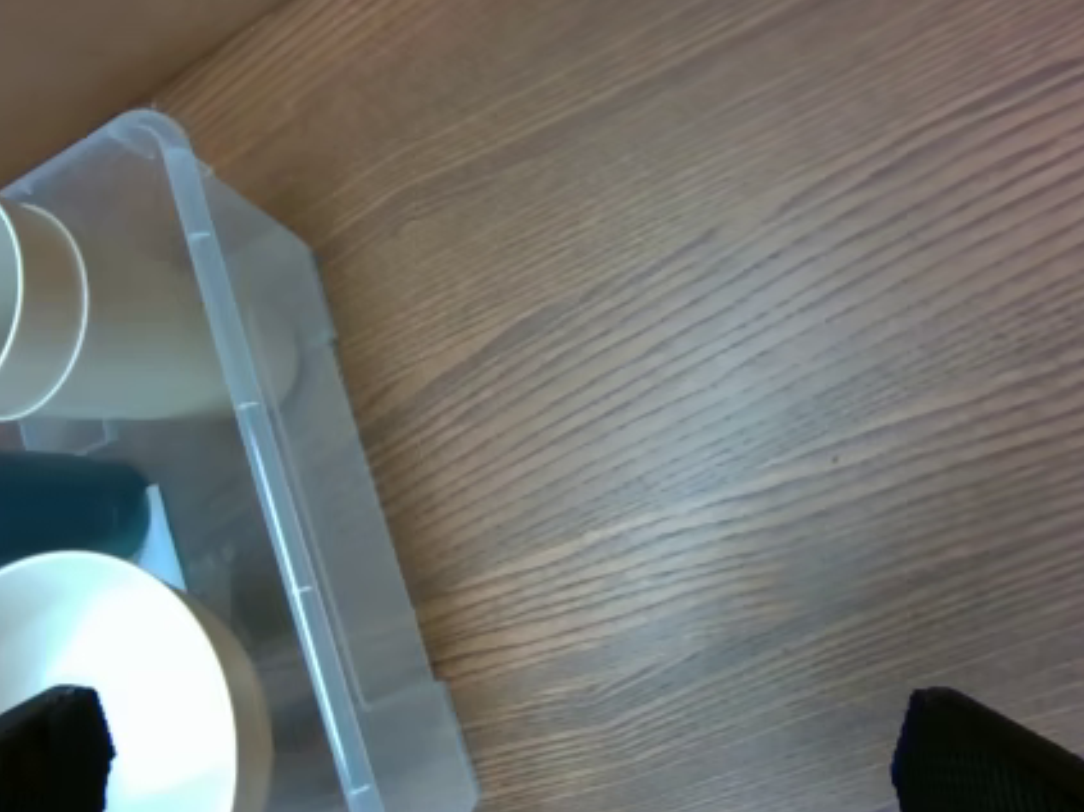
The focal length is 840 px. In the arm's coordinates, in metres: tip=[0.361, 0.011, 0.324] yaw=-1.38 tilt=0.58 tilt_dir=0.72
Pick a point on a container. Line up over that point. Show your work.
Container: at (260, 475)
Spot straight below the gripper: (707, 543)
Offset right in the image ≈ -0.169 m
Offset up in the image ≈ 0.033 m
Image right, in the arm's axes = (cos(yaw), sin(yaw)) = (cos(-1.38), sin(-1.38)) = (0.190, -0.982)
Image up, in the arm's axes = (-sin(yaw), cos(yaw)) = (0.982, 0.190)
Move = offset right × image right + offset up × image up = -0.169 × (0.190, -0.982) + 0.033 × (0.982, 0.190) = (0.000, 0.172) m
Goal = tip + move = (0.361, 0.011) + (0.000, 0.172) = (0.361, 0.183) m
Length of the move = √(0.000² + 0.172²) = 0.172 m
Already lined up (within 0.02 m)? 0.172 ≥ 0.02, so no
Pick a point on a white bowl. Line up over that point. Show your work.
White bowl: at (67, 618)
Spot straight below the gripper: (707, 543)
Offset right in the image ≈ -0.257 m
Offset up in the image ≈ -0.030 m
Image right, in the arm's axes = (cos(yaw), sin(yaw)) = (cos(-1.38), sin(-1.38)) = (0.190, -0.982)
Image up, in the arm's axes = (-sin(yaw), cos(yaw)) = (0.982, 0.190)
Move = offset right × image right + offset up × image up = -0.257 × (0.190, -0.982) + (-0.030) × (0.982, 0.190) = (-0.078, 0.247) m
Goal = tip + move = (0.361, 0.011) + (-0.078, 0.247) = (0.283, 0.258) m
Length of the move = √((-0.078)² + 0.247²) = 0.259 m
Already lined up (within 0.02 m)? 0.259 ≥ 0.02, so no
